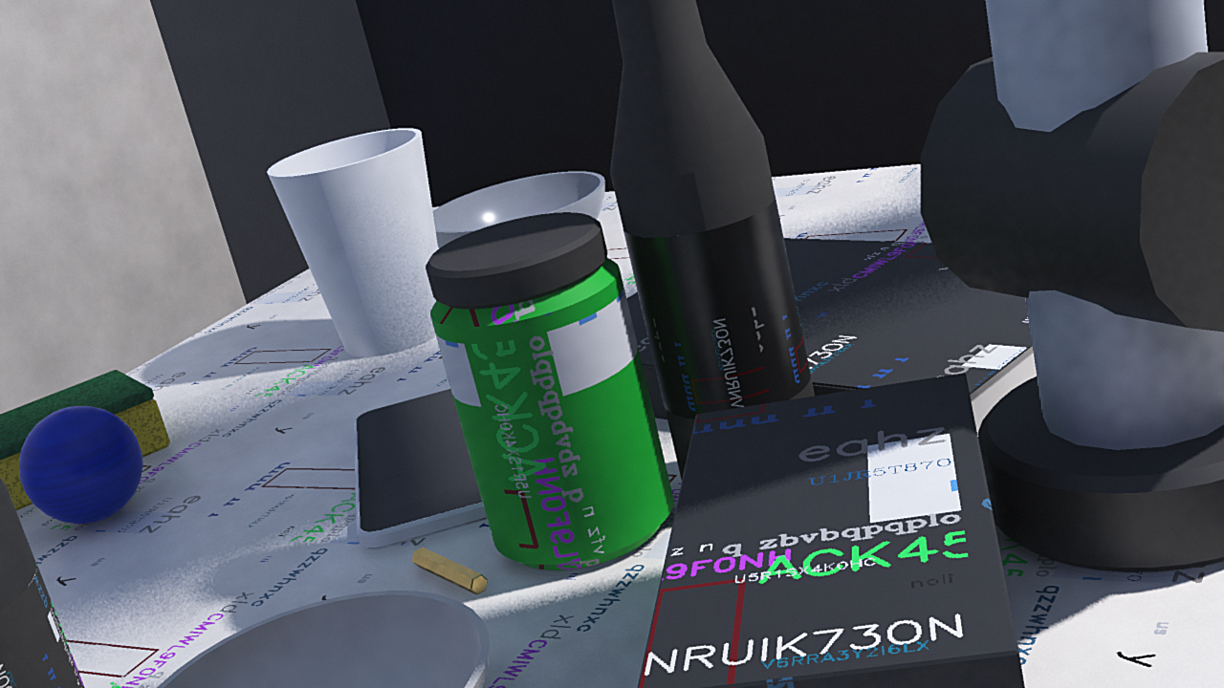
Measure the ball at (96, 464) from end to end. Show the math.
Real size ≈ 5.6 cm
Edge pixels: (19, 464), (142, 464)
Size in the image = 142 - 19 = 123 px
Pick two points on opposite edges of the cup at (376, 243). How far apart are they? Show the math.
Real size ≈ 7.5 cm
Edge pixels: (306, 261), (434, 229)
Size in the image = √((434 - 306)² + (261 - 229)²) = 132 px
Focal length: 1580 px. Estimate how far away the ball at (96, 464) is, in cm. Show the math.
Depth = focal length · real size / size in the image = 1580 · 5.6 / 123 = 71.9 cm
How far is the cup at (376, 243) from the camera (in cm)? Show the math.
Depth = focal length · real size / size in the image = 1580 · 7.5 / 132 = 89.8 cm
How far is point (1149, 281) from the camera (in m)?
0.470
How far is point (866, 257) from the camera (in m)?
0.797
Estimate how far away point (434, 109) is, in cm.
471.5
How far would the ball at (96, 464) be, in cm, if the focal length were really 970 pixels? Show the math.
Depth = focal length · real size / size in the image = 970 · 5.6 / 123 = 44.2 cm
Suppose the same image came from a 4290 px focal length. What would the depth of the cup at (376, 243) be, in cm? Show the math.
Depth = focal length · real size / size in the image = 4290 · 7.5 / 132 = 243.8 cm
